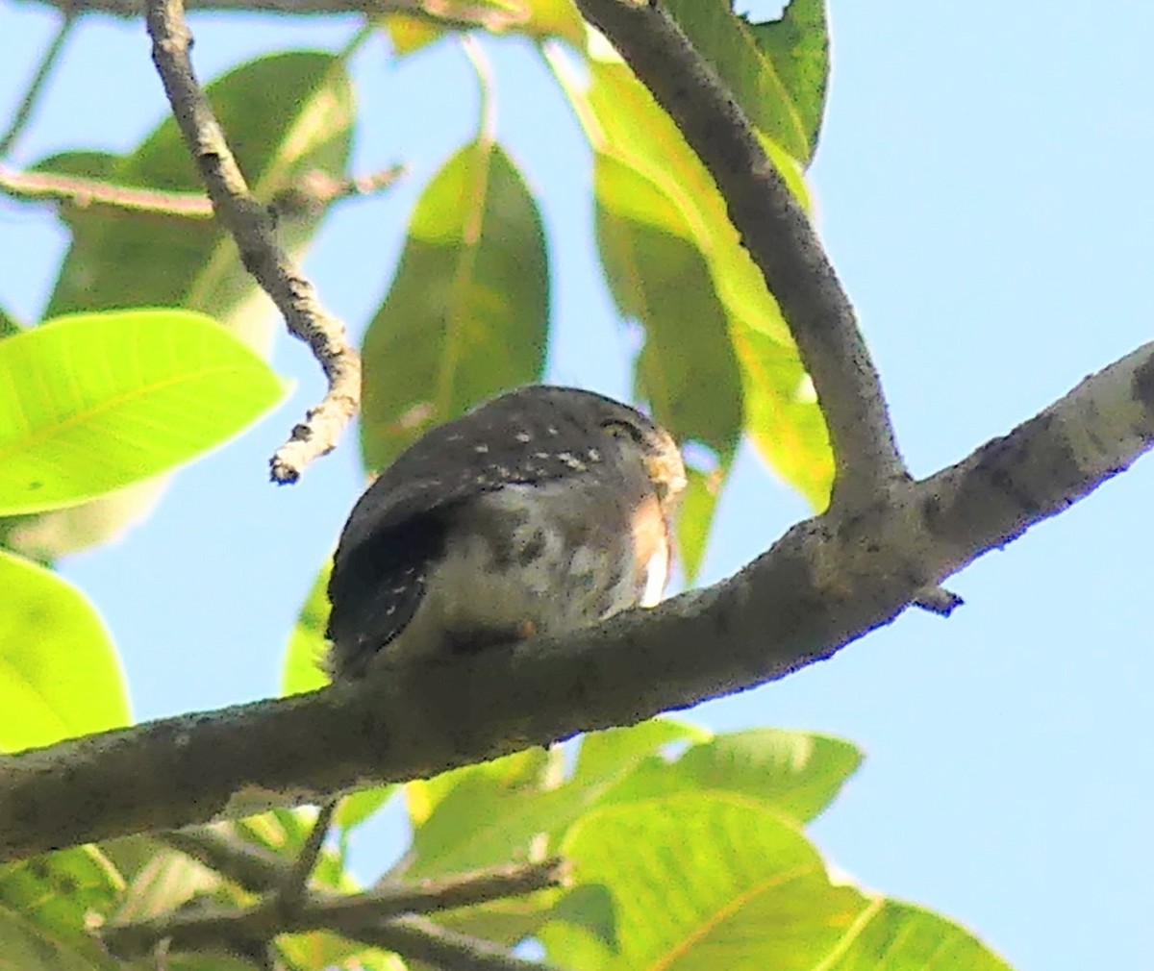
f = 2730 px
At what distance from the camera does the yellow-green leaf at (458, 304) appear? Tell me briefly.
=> About 36.2 inches from the camera.
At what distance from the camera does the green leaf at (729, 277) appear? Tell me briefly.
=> About 32.5 inches from the camera.
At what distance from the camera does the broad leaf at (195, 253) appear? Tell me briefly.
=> About 35.2 inches from the camera.
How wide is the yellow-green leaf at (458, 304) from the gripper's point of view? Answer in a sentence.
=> I'd estimate 2.1 inches.
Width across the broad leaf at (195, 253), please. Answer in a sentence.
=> It measures about 3.6 inches.
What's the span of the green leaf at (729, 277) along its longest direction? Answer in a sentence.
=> My estimate is 6.3 inches.
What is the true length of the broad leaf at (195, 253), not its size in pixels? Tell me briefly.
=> Roughly 7.3 inches.
